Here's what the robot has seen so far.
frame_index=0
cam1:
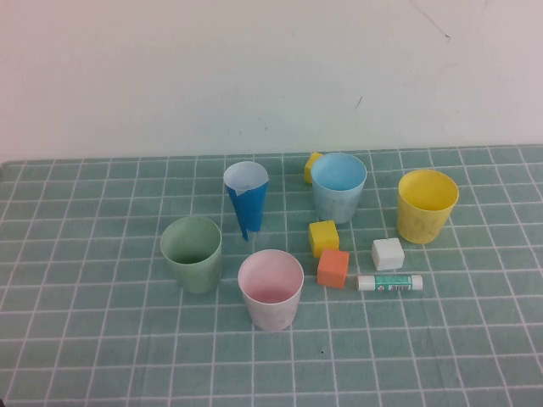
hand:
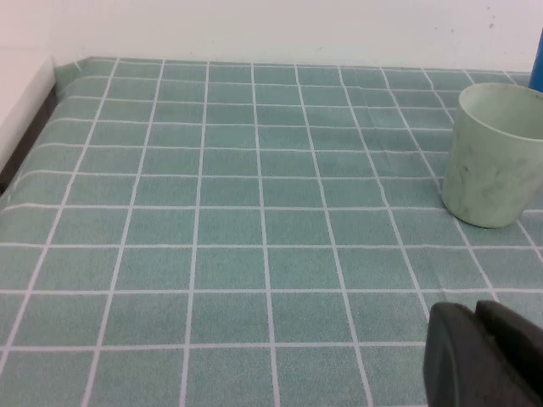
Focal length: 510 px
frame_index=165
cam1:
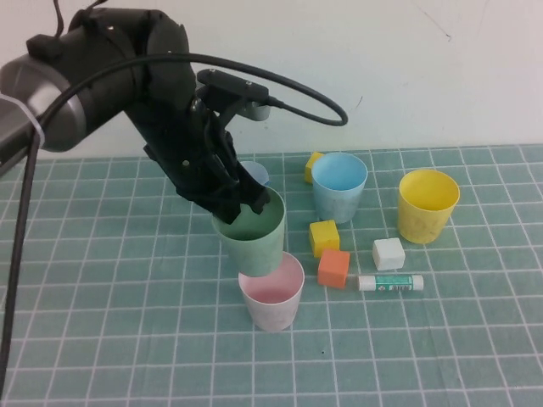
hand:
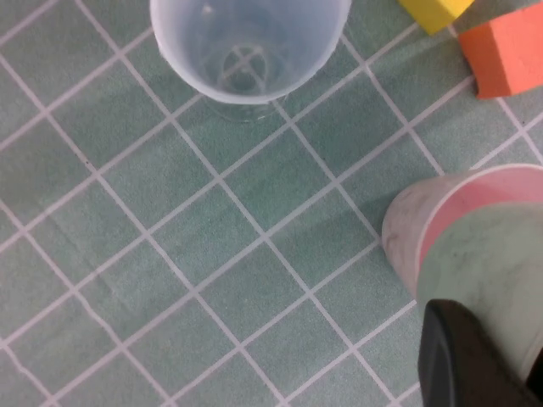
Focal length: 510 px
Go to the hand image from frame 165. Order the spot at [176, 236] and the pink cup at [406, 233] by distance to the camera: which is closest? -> Of the pink cup at [406, 233] and the spot at [176, 236], the one nearer the lens is the pink cup at [406, 233].
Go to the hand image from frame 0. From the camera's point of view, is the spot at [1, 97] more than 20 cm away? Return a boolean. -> true
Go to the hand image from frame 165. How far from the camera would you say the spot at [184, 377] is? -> The spot at [184, 377] is at a depth of 28 cm.
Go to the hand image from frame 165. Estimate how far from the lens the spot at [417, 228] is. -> The range from the camera to the spot at [417, 228] is 21 cm.
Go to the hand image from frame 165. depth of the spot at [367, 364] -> From the lens, the spot at [367, 364] is about 29 cm away.
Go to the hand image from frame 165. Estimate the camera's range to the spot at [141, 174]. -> The camera sees the spot at [141, 174] at a depth of 27 cm.
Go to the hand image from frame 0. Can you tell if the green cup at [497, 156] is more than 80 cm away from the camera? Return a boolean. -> false
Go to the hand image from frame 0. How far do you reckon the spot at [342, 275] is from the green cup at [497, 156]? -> The Euclidean distance from the spot at [342, 275] to the green cup at [497, 156] measures 13 cm.
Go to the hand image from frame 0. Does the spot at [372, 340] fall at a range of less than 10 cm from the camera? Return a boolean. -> false
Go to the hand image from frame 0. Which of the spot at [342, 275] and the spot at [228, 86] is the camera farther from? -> Of the pair the spot at [342, 275] and the spot at [228, 86], the one farther out is the spot at [228, 86].
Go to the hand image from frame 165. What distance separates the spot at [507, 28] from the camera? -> The spot at [507, 28] appears at a camera distance of 24 cm.
